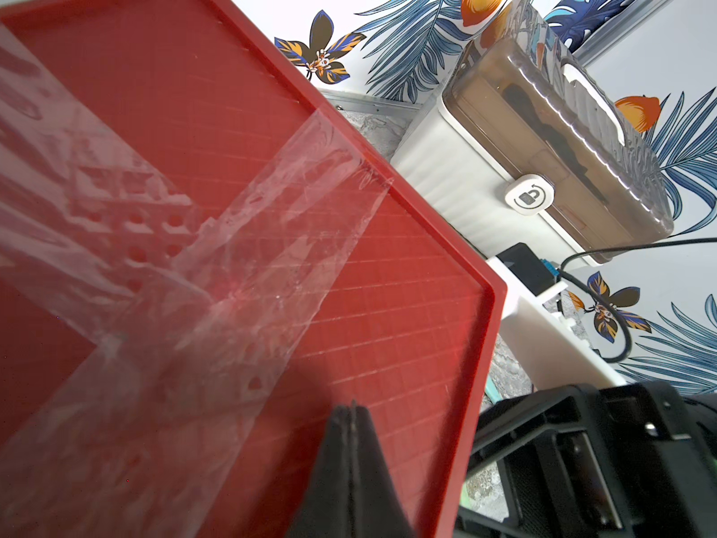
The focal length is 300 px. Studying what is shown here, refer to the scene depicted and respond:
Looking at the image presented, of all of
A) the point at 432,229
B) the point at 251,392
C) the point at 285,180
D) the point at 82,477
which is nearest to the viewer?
the point at 82,477

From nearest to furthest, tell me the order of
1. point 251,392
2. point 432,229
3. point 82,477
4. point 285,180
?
point 82,477 < point 251,392 < point 285,180 < point 432,229

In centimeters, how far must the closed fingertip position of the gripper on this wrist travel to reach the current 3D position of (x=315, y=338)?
2.8

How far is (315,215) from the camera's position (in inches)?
4.51

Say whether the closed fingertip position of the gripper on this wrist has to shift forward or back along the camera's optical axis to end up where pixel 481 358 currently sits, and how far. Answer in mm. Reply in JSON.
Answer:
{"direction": "forward", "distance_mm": 32}

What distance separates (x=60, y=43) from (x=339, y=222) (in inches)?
4.05

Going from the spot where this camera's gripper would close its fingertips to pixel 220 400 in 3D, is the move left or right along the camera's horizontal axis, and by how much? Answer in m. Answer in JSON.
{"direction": "left", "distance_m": 0.035}

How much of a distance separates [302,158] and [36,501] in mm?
111

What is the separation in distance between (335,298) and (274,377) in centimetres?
3.2

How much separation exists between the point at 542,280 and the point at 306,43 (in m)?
0.410

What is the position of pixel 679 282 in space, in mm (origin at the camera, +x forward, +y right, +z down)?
(564, 585, 22)

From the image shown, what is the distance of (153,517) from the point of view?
0.223ft

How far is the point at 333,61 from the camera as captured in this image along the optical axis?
44.0cm

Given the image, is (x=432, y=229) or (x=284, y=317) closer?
(x=284, y=317)

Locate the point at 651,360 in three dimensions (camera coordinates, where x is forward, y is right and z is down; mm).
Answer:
(612, 575, 167)

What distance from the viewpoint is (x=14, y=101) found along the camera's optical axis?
0.258 ft

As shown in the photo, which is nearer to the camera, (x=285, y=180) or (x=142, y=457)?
(x=142, y=457)

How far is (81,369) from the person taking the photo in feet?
0.231

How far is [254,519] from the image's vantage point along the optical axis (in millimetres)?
77

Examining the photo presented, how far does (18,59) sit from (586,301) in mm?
866

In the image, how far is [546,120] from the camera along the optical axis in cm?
34.4

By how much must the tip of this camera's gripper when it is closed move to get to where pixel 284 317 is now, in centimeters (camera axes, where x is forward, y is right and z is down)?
(0.0, -2.2, -3.1)

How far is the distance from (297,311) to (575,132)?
398mm

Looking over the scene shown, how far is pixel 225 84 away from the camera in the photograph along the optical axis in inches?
4.50

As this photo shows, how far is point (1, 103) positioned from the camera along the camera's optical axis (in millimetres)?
77

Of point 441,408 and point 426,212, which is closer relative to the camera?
point 441,408

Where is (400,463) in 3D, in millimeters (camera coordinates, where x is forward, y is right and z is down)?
(100, 13, 58)
